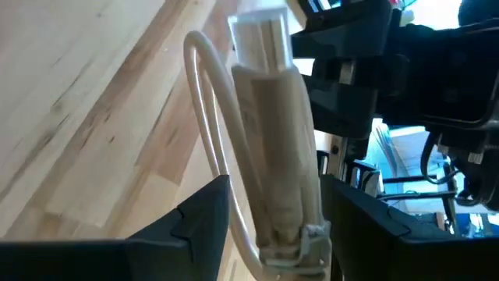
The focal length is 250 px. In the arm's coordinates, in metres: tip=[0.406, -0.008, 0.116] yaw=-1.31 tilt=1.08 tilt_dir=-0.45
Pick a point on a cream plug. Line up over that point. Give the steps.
Cream plug: at (273, 140)
Going straight down, the gripper lands at: (134, 206)
Offset right in the image ≈ -0.031 m (as if seen from straight overhead; perspective puts the point's pixel right of the landing spot)
Offset up in the image ≈ 0.005 m
Image right, in the arm's axes = (cos(yaw), sin(yaw)) = (cos(-1.31), sin(-1.31)) = (0.258, -0.966)
Image up, in the arm's axes = (-sin(yaw), cos(yaw)) = (0.966, 0.258)
Move = offset right * image right + offset up * image up = -0.031 * (0.258, -0.966) + 0.005 * (0.966, 0.258) = (-0.003, 0.031) m
Goal = tip + move = (0.406, -0.008) + (-0.003, 0.031) = (0.403, 0.023) m
Distance to move = sqrt((-0.003)^2 + 0.031^2) = 0.031 m
Lined up before moving (within 0.02 m)? 0.031 >= 0.02, so no
